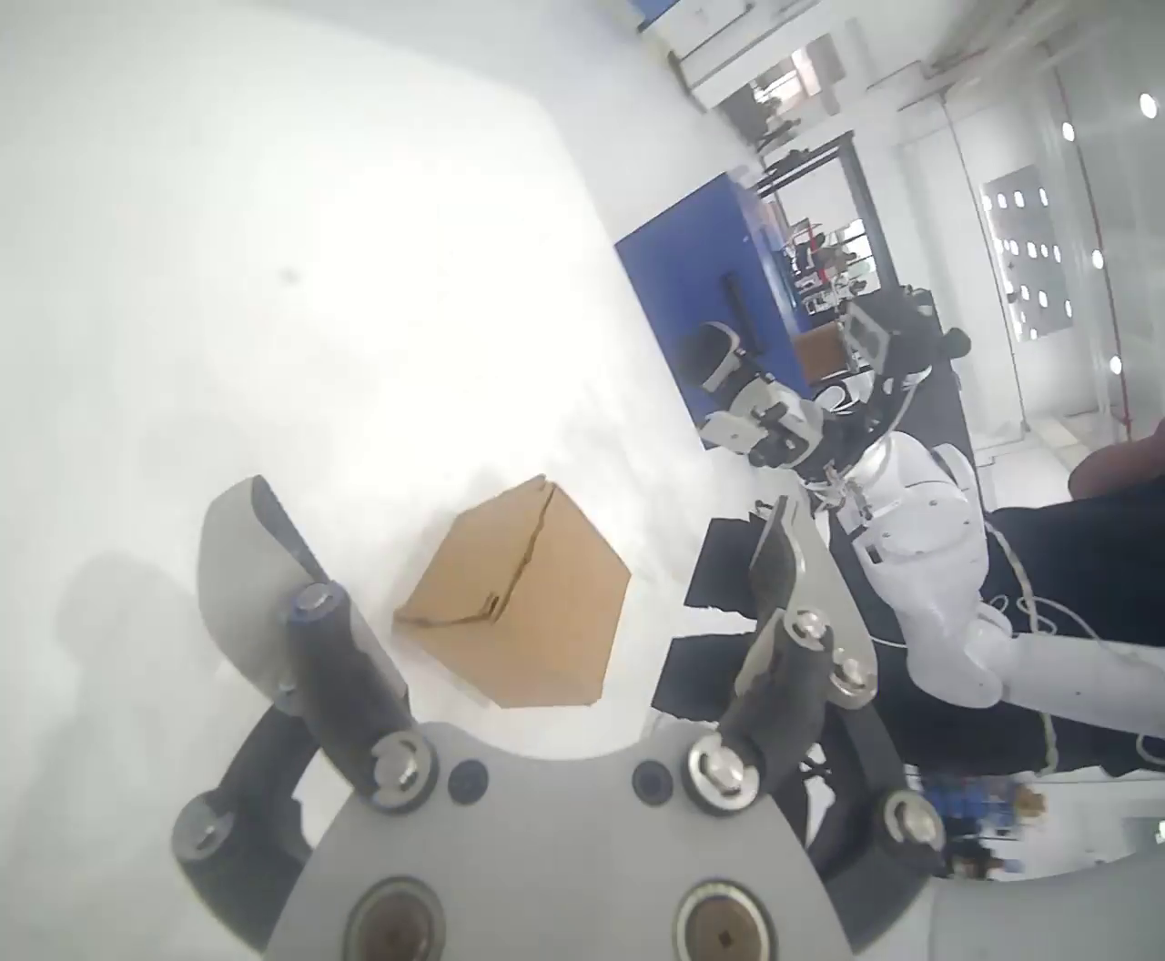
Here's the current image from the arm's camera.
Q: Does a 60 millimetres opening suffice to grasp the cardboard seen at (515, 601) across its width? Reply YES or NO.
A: NO
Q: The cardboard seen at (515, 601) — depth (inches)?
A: approx. 7.3 inches
